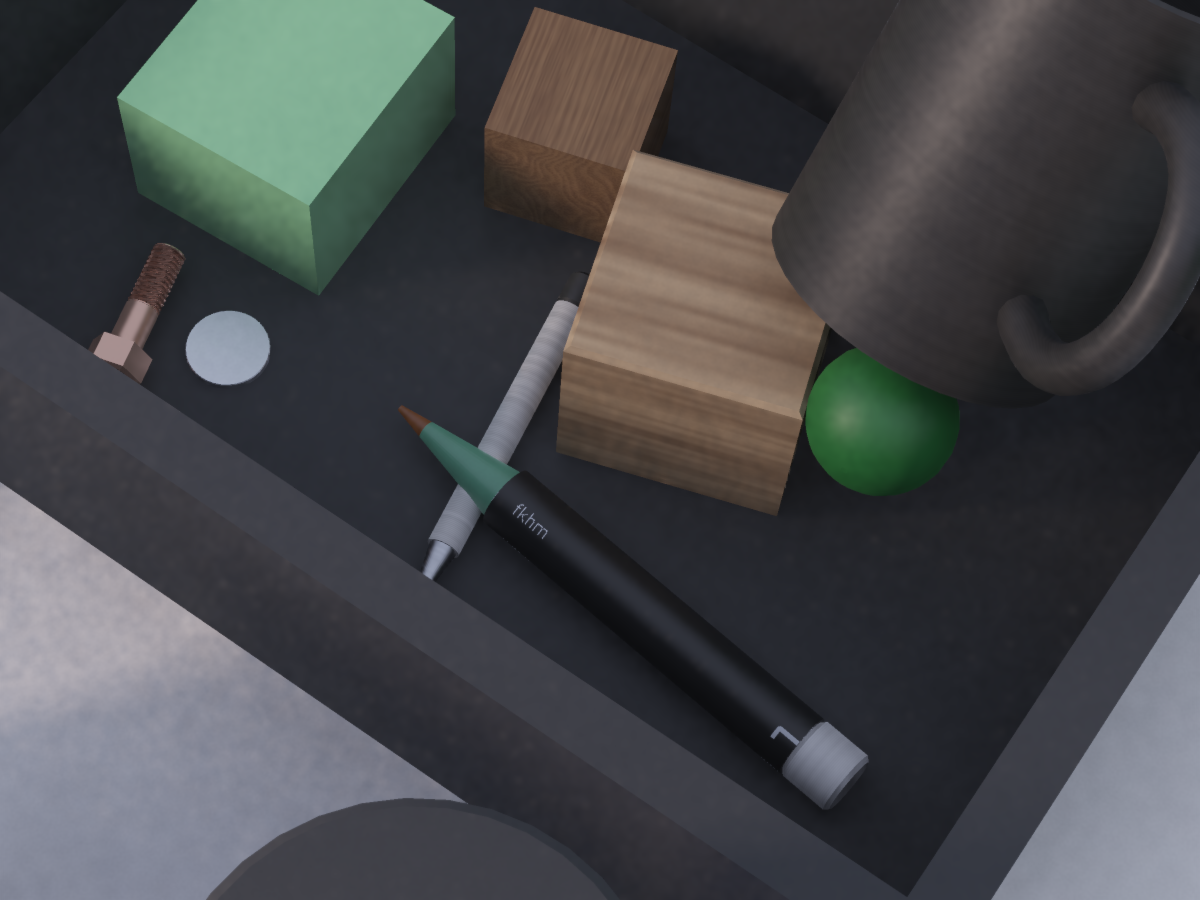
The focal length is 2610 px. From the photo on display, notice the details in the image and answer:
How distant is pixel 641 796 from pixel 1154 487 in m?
0.171

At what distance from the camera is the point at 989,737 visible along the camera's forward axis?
0.564 m

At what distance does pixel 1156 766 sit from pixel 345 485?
18.8cm

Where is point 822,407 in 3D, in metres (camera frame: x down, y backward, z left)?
(-0.009, -0.531, -0.045)

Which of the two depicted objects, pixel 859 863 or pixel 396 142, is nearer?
pixel 859 863

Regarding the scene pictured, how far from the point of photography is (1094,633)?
497mm

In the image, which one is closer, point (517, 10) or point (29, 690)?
point (29, 690)

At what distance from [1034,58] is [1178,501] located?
95mm

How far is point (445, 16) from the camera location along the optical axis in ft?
1.928

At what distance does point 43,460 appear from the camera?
1.790ft

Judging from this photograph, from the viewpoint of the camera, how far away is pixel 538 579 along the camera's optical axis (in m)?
0.575

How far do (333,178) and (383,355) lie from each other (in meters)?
0.047

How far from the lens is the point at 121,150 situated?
61.6 centimetres

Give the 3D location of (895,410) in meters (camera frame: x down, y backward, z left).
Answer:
(-0.008, -0.524, -0.059)

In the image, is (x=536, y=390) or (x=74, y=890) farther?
(x=536, y=390)

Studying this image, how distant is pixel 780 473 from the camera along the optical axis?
1.846 feet

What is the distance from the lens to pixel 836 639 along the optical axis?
1.876 feet
